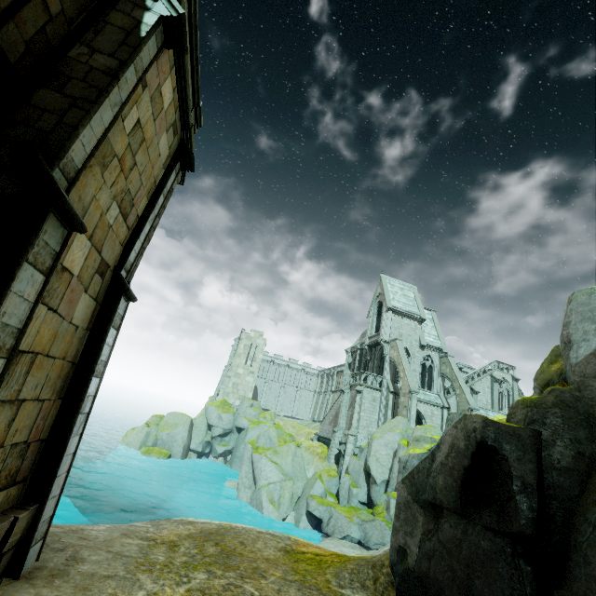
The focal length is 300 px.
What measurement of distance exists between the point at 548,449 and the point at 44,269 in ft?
33.5

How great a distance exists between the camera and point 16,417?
16.4 feet

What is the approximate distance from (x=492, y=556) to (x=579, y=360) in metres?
4.80

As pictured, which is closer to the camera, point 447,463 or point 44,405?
point 44,405

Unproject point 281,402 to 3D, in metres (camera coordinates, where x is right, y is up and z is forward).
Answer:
(-3.53, -22.70, 64.56)

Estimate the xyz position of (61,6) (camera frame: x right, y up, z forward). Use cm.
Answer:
(-396, 490, 500)

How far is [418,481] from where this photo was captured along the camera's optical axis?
873 centimetres

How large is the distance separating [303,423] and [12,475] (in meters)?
58.8

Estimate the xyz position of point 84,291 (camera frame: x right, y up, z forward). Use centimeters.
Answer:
(-449, 15, 625)

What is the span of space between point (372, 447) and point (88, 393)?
81.4ft

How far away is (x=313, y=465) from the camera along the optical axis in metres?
31.9

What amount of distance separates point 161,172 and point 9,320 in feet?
20.5

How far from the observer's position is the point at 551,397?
704 cm

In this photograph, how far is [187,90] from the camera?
319 inches

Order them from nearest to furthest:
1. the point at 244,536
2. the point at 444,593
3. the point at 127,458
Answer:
the point at 444,593 → the point at 244,536 → the point at 127,458

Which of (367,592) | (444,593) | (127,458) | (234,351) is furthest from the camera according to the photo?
(234,351)

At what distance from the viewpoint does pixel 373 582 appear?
830 cm

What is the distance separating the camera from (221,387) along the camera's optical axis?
163 feet

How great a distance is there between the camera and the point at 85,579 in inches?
232

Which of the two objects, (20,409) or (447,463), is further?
(447,463)

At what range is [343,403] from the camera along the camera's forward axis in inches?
1352

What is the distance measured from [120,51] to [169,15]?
1.50m

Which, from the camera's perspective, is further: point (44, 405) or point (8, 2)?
point (44, 405)
